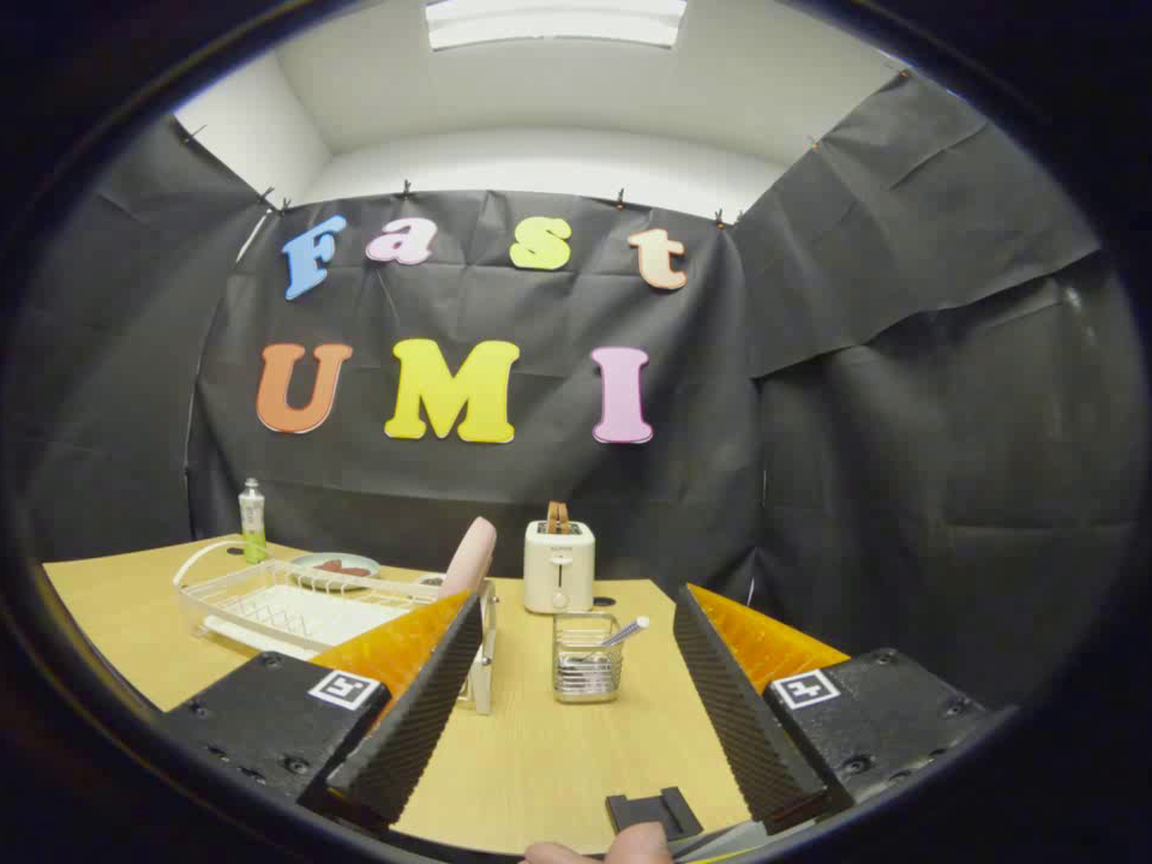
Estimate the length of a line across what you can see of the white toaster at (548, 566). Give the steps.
True size: about 12.0 cm
Endpoints: (523, 566), (593, 568)
Size in the image = sqrt((593 - 523)^2 + (568 - 566)^2) = 70 px
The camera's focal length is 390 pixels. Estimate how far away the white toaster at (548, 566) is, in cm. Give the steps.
Distance from the camera = focal length * true size / size in the image = 390 * 12.0 / 70 = 66.9 cm
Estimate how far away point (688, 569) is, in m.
1.008
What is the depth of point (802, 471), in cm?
87.9
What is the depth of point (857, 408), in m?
0.693
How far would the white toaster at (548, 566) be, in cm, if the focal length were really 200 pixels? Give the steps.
Distance from the camera = focal length * true size / size in the image = 200 * 12.0 / 70 = 34.3 cm
